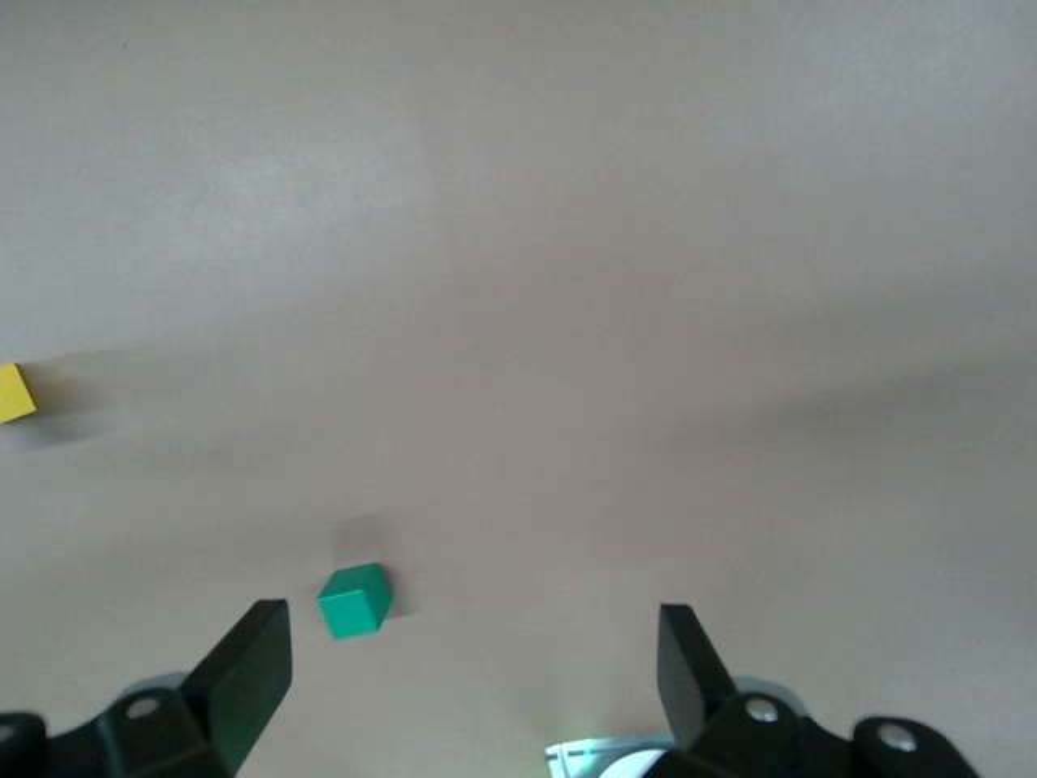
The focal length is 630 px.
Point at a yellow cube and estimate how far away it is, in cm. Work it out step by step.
Pixel: (13, 393)
Endpoints: (19, 367), (19, 418)
Span in the image = 418 - 367 = 51 px
Physical span ≈ 5.1 cm
Distance = focal length * physical span / span in the image = 630 * 5.1 / 51 = 63.0 cm
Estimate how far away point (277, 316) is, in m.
0.572
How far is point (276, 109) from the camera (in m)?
0.525
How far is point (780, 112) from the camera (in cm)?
49.8
